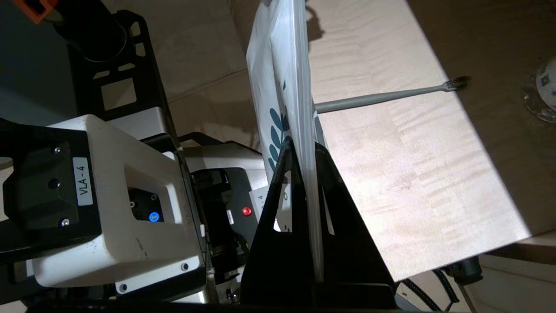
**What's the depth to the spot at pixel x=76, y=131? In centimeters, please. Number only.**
23.5

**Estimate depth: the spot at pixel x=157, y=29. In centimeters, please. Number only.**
128.6

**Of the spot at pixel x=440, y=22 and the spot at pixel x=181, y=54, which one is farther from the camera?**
spot at pixel x=181, y=54

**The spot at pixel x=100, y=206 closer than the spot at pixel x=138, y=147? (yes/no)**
yes

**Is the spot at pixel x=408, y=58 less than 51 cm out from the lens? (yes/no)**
yes

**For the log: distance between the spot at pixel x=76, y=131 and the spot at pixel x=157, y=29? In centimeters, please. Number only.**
125.3

